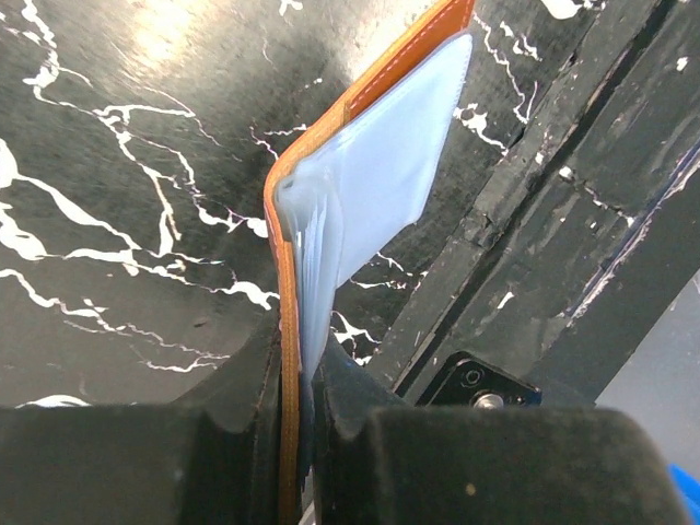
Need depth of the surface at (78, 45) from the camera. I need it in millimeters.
approx. 185 millimeters
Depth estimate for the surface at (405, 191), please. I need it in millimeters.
approx. 173 millimeters
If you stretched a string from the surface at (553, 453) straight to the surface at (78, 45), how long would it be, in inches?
approx. 8.8 inches
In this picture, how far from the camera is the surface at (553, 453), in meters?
approx. 0.033 meters
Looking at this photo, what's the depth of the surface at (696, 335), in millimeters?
approx. 323 millimeters
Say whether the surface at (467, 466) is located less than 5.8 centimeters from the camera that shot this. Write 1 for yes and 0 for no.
1
